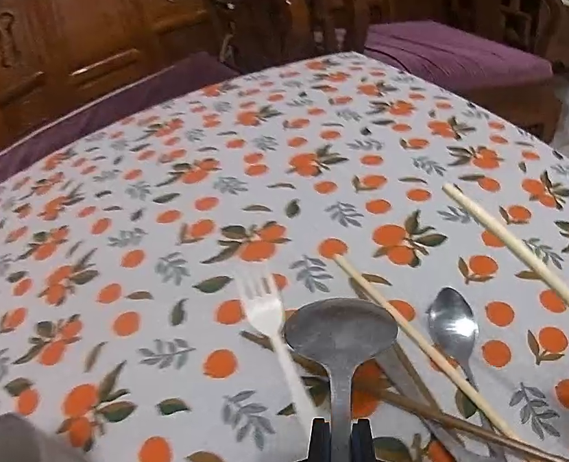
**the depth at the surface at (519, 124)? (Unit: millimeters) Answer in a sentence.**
It's 1026 mm away.

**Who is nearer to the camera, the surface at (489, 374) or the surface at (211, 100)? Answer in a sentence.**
Pretty sure it's the surface at (489, 374).

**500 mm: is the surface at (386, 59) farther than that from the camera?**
Yep.

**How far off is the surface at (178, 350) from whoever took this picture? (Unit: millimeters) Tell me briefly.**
Looks like 256 mm.

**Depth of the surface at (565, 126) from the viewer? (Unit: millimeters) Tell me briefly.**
1375 mm from the camera.

